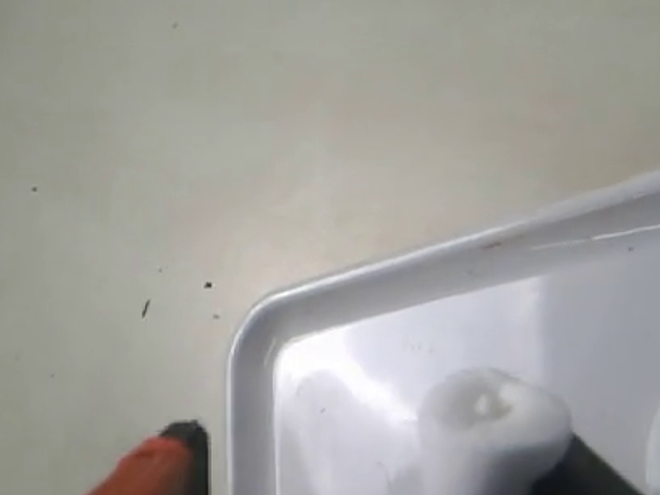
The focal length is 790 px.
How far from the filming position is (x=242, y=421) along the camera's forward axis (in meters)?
0.315

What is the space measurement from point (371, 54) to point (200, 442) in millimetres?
251

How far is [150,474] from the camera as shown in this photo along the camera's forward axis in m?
0.097

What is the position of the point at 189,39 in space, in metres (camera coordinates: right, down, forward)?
(-0.073, -0.108, 0.423)

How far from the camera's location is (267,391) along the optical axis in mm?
317

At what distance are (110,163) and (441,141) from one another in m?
0.211

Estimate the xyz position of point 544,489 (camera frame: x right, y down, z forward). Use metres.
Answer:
(0.029, 0.032, 0.104)

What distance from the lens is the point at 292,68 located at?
0.365 metres

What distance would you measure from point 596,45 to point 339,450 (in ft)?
0.550

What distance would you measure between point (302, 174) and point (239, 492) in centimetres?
13.2

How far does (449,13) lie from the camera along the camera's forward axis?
0.314 meters

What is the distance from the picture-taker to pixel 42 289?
44.6 centimetres

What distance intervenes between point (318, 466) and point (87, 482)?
14.2cm

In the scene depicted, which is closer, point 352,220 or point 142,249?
point 352,220

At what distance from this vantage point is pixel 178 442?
0.349ft

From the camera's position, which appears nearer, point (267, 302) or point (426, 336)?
point (426, 336)

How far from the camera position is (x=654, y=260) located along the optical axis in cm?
23.4

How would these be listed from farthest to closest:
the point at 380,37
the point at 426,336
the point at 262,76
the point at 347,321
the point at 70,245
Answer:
the point at 70,245 > the point at 262,76 > the point at 380,37 > the point at 347,321 > the point at 426,336

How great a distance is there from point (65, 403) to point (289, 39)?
21.0 cm

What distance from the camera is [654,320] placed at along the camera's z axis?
0.229m

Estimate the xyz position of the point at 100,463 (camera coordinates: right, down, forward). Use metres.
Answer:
(-0.106, 0.101, 0.375)

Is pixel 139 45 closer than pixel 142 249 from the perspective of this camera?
No

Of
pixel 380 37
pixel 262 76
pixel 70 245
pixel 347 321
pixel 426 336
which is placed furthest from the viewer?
pixel 70 245
